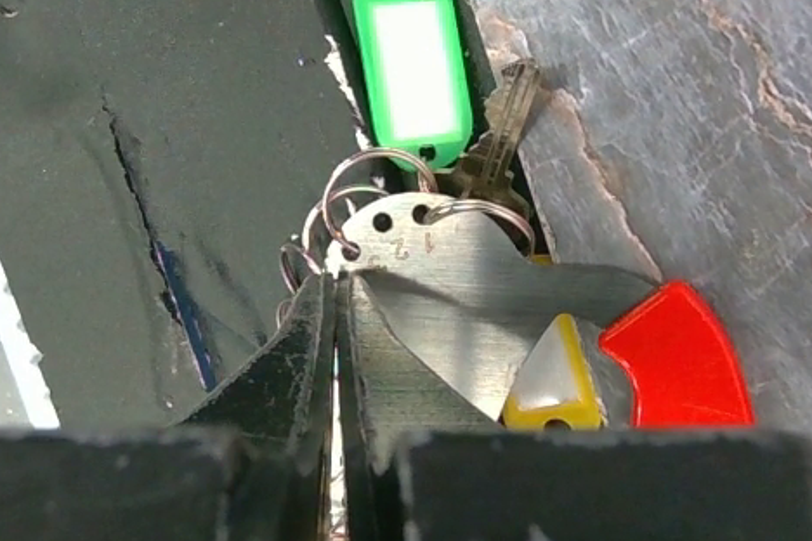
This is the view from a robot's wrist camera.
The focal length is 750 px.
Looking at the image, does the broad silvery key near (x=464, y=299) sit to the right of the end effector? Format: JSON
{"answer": true}
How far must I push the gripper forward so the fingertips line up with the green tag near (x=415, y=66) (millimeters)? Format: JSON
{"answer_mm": 40}
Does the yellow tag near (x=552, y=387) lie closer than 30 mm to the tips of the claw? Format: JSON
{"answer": false}
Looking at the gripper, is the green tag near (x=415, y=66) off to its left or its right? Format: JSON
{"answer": "right"}
